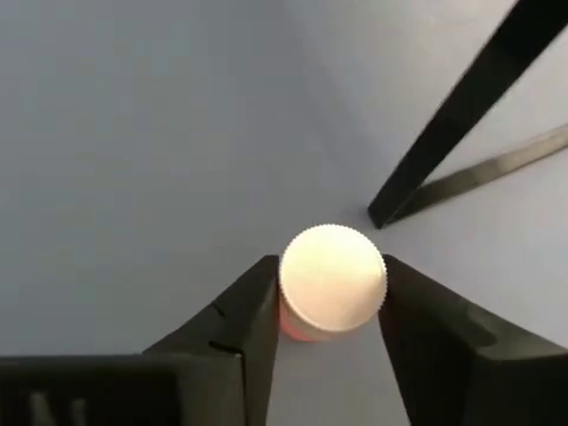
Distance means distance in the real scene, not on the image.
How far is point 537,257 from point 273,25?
167 millimetres

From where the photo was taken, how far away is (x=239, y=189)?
0.160 metres

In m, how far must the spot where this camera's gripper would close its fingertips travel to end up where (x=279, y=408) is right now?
0.054

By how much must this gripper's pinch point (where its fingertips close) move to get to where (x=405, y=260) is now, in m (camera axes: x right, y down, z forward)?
(0.033, 0.002, 0.044)

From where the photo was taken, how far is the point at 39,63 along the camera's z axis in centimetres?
17.7

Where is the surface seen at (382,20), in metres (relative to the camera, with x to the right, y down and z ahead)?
(0.055, -0.106, 0.208)

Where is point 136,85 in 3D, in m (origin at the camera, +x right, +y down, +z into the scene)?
(-0.067, -0.058, 0.177)

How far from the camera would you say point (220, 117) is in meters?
0.174

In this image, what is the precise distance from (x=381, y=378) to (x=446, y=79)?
149 millimetres

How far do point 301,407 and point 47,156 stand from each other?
137 mm

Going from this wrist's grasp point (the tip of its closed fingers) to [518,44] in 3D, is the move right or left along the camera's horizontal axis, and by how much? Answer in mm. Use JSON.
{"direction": "right", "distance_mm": 28}

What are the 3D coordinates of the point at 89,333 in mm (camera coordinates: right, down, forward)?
(-66, 41, 134)

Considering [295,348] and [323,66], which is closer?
[295,348]

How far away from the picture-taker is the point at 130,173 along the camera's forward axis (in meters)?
0.159

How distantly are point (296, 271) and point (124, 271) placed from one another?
0.083 m

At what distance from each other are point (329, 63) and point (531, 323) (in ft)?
0.483

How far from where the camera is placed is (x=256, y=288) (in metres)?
0.084

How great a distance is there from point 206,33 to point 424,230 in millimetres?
141

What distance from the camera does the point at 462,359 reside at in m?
0.061

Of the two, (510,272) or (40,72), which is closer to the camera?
(510,272)

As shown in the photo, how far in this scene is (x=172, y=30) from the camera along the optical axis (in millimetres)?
192

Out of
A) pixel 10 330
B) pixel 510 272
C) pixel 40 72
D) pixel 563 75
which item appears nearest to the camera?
pixel 10 330

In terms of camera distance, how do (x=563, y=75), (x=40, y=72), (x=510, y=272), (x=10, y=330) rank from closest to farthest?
(x=10, y=330), (x=510, y=272), (x=40, y=72), (x=563, y=75)

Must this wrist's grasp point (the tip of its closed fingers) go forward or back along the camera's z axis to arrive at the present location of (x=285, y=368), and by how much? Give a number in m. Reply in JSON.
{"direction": "forward", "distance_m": 0.025}

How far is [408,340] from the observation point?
3.22 inches

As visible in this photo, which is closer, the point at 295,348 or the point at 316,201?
the point at 295,348

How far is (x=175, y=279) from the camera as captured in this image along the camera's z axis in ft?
0.469
